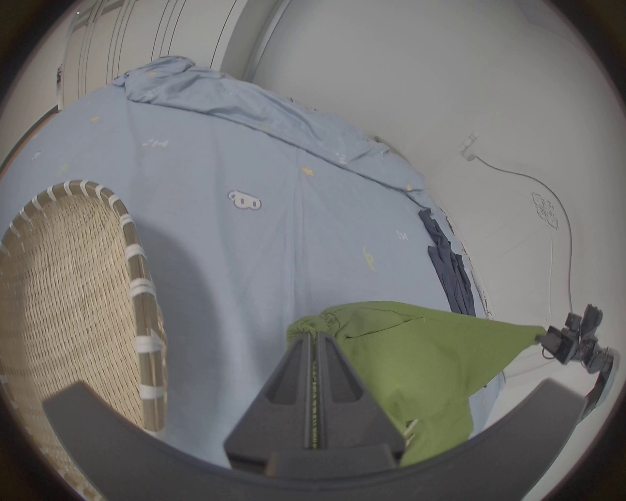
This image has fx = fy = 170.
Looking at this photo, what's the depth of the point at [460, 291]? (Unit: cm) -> 47.0
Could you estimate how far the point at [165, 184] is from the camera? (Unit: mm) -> 184
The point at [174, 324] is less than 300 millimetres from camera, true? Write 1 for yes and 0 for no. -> 1
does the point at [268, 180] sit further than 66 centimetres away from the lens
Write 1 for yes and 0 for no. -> 0
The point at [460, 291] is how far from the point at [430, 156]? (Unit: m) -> 1.237
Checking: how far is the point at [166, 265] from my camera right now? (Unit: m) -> 0.144
